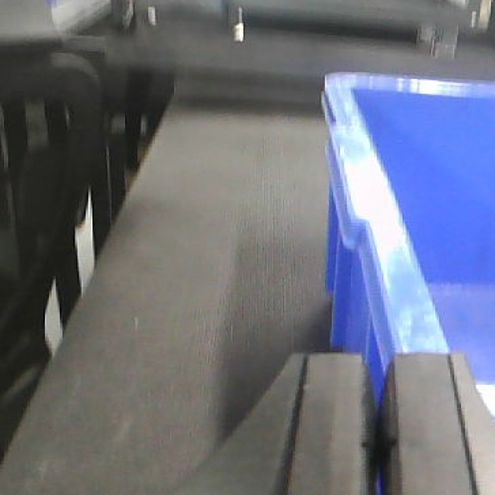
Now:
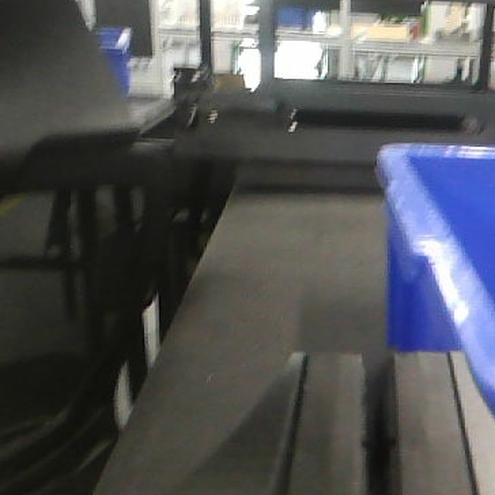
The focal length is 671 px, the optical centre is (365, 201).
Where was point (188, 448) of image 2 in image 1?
[111, 397]
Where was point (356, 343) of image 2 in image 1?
[294, 287]
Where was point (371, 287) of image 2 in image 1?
[314, 219]
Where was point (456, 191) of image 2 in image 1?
[403, 130]
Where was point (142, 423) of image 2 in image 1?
[63, 371]
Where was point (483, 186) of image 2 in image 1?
[431, 126]
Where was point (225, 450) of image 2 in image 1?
on the gripper
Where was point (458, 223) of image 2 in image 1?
[404, 164]
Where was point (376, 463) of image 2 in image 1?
on the gripper
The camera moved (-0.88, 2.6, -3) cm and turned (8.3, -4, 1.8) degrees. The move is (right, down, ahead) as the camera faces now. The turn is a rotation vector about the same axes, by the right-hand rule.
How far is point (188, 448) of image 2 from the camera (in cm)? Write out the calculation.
Same point in image 1: (111, 397)
Lens distortion: small
Corrected for the turn = (111, 397) rotated by (-8.3, 4, -1.8) degrees = (159, 509)
Parallax in y = 509 - 448 = 61 px
Pixels from centre = 509 - 201 = 308 px
Depth = (focal length · move down - pixels from centre · move ahead) / parallax = (671 · 2.6 - 308 · (-3)) / 61 = (1744.6 - (-924)) / 61 = 2668.6 / 61 = 43.7 cm
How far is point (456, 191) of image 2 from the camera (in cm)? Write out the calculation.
Same point in image 1: (403, 130)
Lens distortion: small
Corrected for the turn = (403, 130) rotated by (-8.3, 4, -1.8) degrees = (449, 225)
Parallax in y = 225 - 191 = 34 px
Pixels from centre = 225 - 201 = 24 px
Depth = (focal length · move down - pixels from centre · move ahead) / parallax = (671 · 2.6 - 24 · (-3)) / 34 = (1744.6 - (-72)) / 34 = 1816.6 / 34 = 53.4 cm
